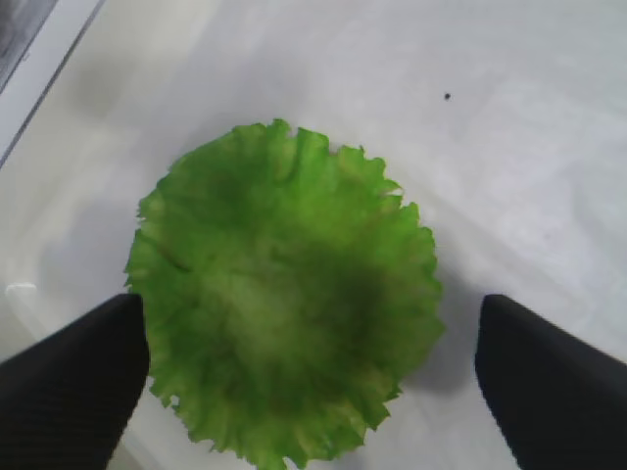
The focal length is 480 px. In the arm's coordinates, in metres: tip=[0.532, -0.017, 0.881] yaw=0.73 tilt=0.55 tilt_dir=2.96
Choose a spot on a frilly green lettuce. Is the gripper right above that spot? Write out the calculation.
Frilly green lettuce: at (284, 295)
Spot straight below the gripper: (355, 326)
Offset right in the picture ≈ -0.025 m
Offset up in the picture ≈ 0.009 m
Picture right, in the arm's axes = (cos(yaw), sin(yaw)) = (cos(0.73), sin(0.73)) = (0.745, 0.667)
Picture up, in the arm's axes = (-sin(yaw), cos(yaw)) = (-0.667, 0.745)
Move = offset right · picture right + offset up · picture up = -0.025 · (0.745, 0.667) + 0.009 · (-0.667, 0.745) = (-0.025, -0.010) m
New position = tip + move = (0.532, -0.017) + (-0.025, -0.010) = (0.507, -0.027) m
Length of the move = √((-0.025)² + (-0.010)²) = 0.027 m
Lined up (within 0.02 m)? 0.027 ≥ 0.02, so no
